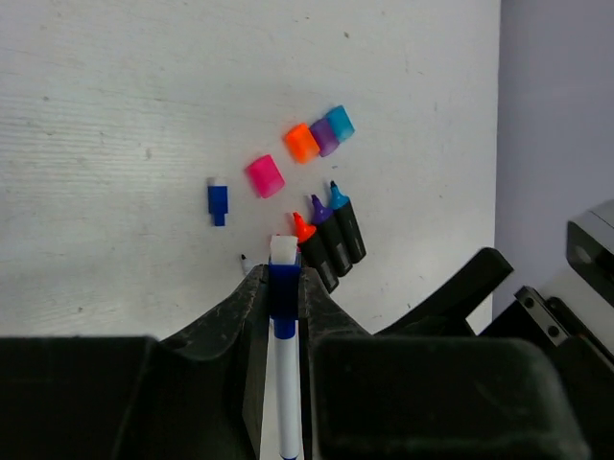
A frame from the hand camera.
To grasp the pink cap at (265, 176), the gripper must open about 2.7 centimetres.
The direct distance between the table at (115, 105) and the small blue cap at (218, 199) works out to 9.8 centimetres.
